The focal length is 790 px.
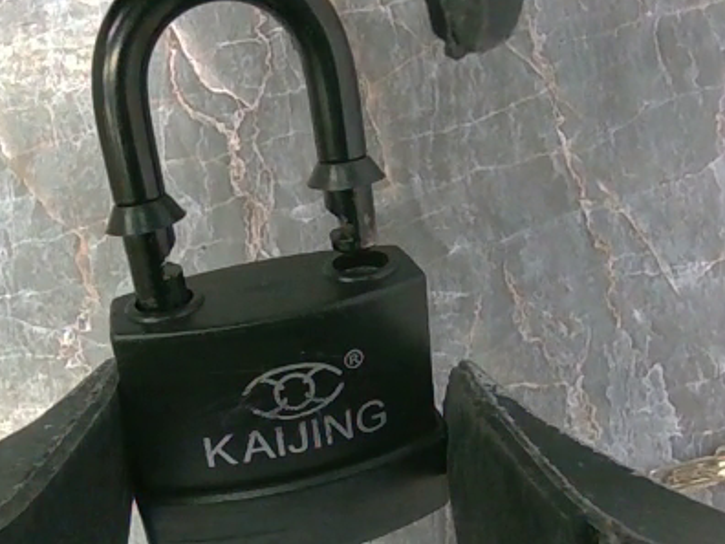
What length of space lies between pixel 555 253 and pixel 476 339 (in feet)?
0.103

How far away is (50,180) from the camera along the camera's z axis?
0.206 meters

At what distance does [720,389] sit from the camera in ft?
0.721

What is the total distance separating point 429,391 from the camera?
0.138m

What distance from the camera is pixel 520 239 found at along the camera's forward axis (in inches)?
8.50

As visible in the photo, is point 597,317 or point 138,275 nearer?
point 138,275

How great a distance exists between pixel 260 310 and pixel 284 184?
9.0 cm

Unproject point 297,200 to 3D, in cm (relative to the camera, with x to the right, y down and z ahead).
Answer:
(-1.8, -1.9, 21.1)

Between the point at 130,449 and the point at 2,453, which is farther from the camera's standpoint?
the point at 130,449

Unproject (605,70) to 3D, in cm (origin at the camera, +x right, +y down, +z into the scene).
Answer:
(6.5, -5.4, 21.9)

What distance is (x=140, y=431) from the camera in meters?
0.126

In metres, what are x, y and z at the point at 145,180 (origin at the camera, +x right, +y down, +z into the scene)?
(-0.033, -0.014, 0.119)

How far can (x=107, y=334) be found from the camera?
0.677 feet

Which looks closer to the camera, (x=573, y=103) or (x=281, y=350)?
(x=281, y=350)

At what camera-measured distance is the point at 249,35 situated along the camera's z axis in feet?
0.692

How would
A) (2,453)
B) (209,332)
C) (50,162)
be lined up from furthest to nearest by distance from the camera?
(50,162) → (209,332) → (2,453)

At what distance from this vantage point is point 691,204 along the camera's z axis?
220mm

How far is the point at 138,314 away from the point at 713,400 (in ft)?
0.534

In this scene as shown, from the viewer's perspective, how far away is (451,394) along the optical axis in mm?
135

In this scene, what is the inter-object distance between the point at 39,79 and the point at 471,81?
0.379 ft

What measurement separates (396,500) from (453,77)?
120 mm

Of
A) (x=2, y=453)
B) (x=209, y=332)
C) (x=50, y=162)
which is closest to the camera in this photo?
(x=2, y=453)
